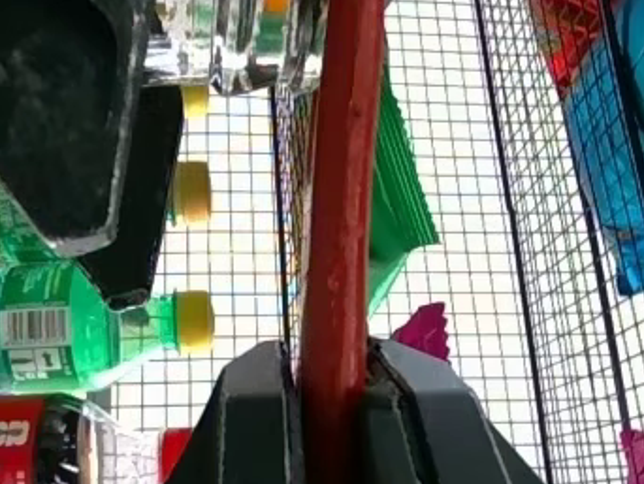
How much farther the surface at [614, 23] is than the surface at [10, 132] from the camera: 0.367 m.
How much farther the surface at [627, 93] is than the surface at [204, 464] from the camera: 0.351 m.
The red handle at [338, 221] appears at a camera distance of 0.079 m.
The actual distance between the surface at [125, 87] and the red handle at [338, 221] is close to 0.025 m.
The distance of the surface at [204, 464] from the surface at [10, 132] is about 0.036 m.
